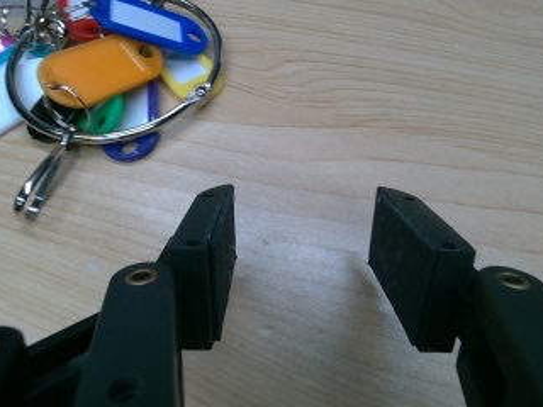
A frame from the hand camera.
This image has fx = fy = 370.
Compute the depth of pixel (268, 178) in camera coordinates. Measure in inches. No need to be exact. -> 5 in
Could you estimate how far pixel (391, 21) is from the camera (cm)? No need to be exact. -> 18 cm
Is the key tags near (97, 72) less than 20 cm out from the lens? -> yep
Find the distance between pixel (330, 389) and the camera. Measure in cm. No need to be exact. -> 10 cm
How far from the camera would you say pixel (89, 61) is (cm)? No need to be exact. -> 13 cm
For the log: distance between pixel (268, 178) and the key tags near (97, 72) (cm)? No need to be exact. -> 7 cm
